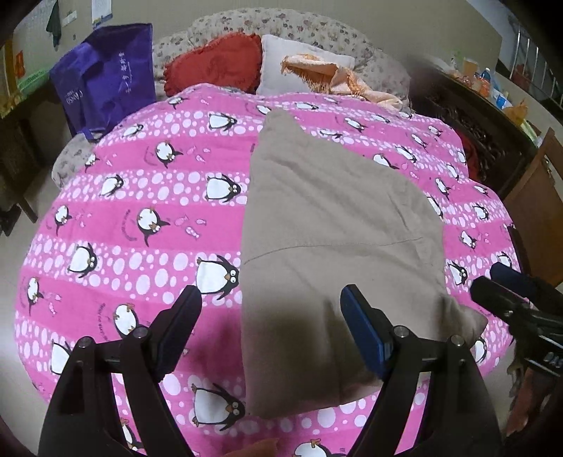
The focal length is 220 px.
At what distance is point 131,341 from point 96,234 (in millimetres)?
254

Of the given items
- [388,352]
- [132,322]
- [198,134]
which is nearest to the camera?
[388,352]

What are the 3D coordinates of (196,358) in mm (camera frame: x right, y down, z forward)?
(-70, 121, 170)

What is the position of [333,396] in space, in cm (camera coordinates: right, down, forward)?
(3.9, 10.3, 10.2)

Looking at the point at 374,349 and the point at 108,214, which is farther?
the point at 108,214

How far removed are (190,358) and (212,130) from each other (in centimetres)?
33.0

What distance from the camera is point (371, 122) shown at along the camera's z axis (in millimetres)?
415

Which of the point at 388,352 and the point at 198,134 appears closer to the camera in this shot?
the point at 388,352

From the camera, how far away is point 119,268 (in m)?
0.212

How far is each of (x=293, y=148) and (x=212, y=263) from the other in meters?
0.163

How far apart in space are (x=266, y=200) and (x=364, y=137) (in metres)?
0.288

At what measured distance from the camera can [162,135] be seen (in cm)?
32.2

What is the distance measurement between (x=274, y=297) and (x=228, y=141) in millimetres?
275

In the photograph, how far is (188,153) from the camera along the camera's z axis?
0.323m

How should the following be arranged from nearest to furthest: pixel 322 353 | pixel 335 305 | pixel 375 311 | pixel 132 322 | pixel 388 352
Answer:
pixel 388 352
pixel 375 311
pixel 322 353
pixel 335 305
pixel 132 322

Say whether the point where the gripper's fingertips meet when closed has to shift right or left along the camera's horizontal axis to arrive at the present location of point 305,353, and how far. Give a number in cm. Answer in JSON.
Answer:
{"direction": "right", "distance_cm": 2.2}

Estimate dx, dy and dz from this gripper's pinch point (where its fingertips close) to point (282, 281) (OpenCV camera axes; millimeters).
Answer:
(8, 2, 24)

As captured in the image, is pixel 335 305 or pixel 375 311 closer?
pixel 375 311

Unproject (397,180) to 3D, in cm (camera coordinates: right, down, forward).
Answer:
(14.9, -5.9, 22.0)

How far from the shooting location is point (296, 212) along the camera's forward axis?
0.198 meters

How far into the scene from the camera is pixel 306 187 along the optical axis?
21.7 centimetres

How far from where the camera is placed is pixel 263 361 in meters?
0.124

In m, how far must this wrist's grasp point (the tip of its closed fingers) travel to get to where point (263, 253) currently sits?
0.045

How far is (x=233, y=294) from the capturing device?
215 mm

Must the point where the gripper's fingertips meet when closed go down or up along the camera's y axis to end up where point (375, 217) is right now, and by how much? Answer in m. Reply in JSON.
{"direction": "up", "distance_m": 0.049}

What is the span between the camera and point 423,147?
1.322ft

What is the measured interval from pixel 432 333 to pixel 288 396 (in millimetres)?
118
